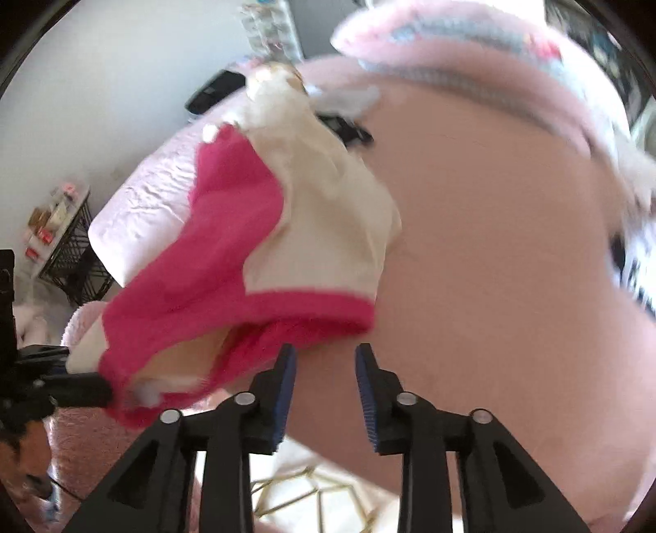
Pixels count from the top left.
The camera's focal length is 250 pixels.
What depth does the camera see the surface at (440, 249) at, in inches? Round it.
10 in

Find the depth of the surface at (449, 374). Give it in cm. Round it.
19 cm

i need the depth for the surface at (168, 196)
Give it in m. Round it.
0.40 m

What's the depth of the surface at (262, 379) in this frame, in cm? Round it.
10 cm

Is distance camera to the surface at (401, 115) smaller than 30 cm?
no

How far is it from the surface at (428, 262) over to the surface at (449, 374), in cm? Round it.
11 cm

